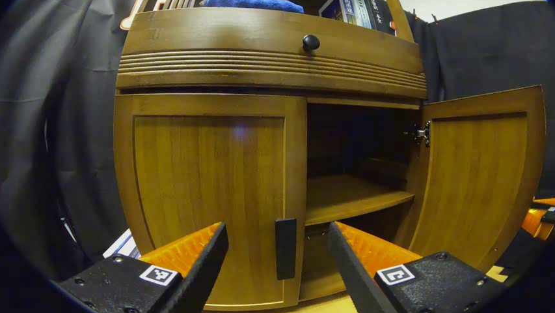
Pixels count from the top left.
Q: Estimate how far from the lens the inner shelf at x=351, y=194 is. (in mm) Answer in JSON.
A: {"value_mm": 431}
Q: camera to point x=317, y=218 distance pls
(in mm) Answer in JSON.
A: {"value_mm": 327}
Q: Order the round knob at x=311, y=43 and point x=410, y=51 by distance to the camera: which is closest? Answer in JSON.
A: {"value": "round knob at x=311, y=43"}
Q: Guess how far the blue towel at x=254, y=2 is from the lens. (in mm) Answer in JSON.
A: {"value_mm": 265}
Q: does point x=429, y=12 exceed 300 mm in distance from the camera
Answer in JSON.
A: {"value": true}
